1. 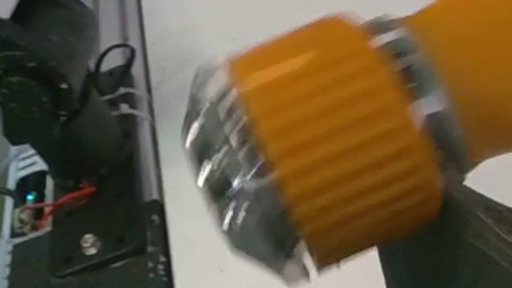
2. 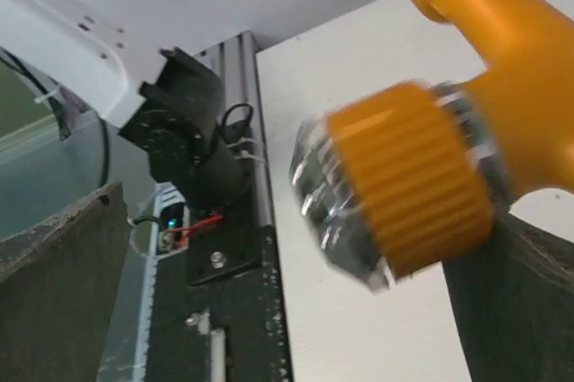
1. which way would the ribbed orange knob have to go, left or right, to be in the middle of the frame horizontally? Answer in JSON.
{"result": "left"}
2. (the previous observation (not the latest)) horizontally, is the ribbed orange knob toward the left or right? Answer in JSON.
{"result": "right"}
